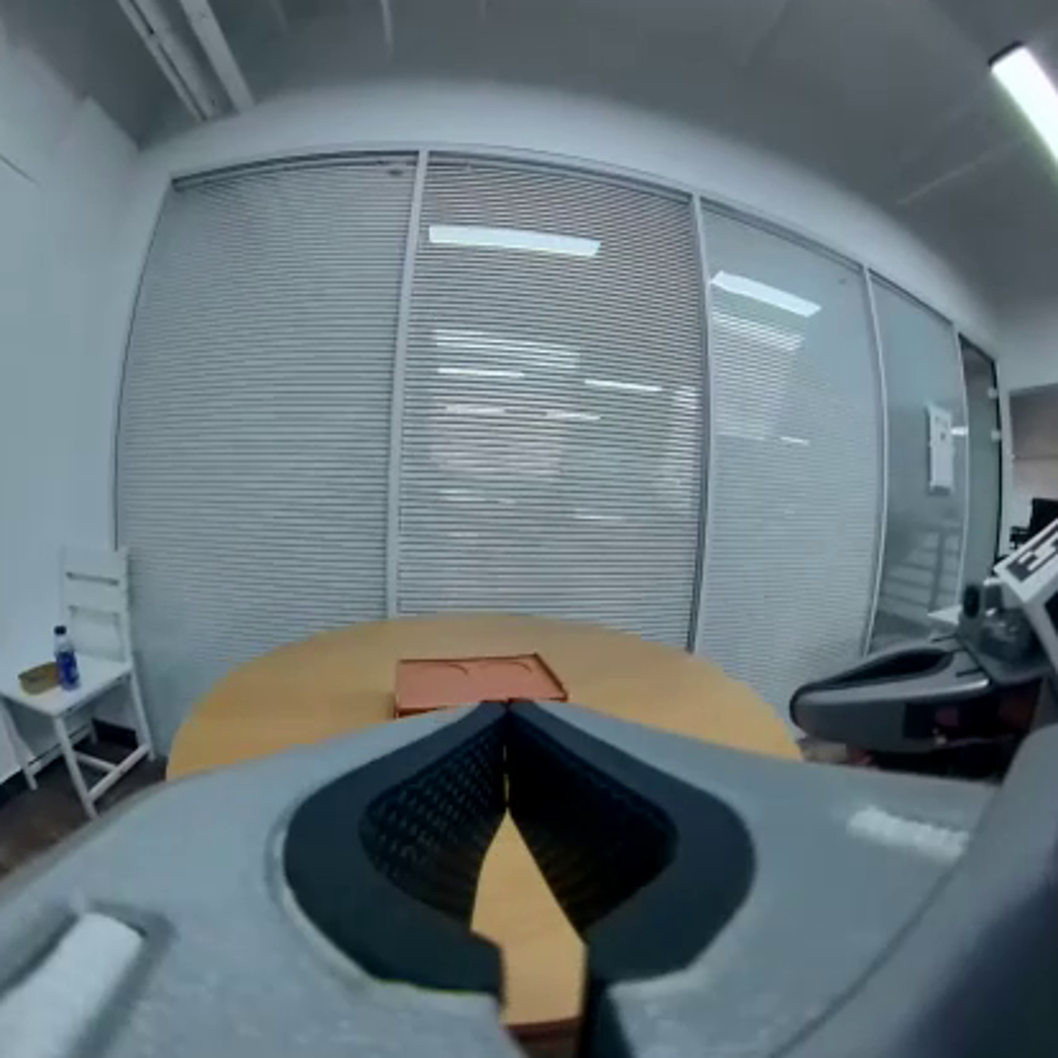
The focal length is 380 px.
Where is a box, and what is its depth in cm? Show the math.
Pixel: (476, 686)
Endpoints: (393, 689), (562, 680)
Apparent size = √((562 - 393)² + (689 - 680)²) = 169 px
Actual size ≈ 25.5 cm
Depth = focal length × actual size / apparent size = 380 × 25.5 / 169 = 57.3 cm
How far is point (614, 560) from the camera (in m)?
1.312
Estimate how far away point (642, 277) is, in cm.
127.7
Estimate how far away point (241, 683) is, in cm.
57.7
